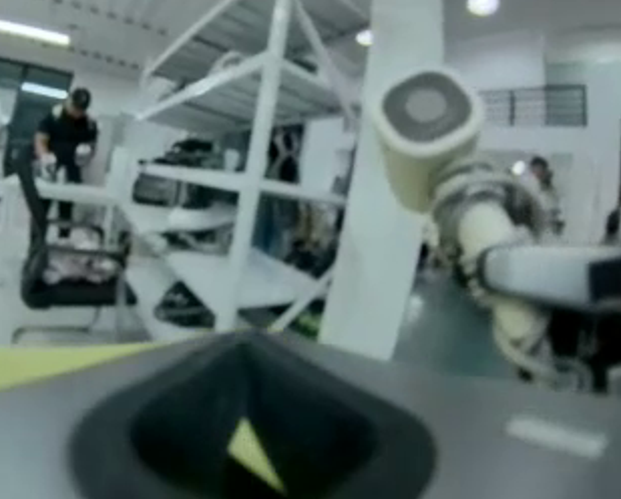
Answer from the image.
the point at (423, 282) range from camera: 3.5 metres
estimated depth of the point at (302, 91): 1.1 metres
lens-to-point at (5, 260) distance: 1.9 metres
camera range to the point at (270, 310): 1.8 metres
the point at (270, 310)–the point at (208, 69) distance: 1.8 metres
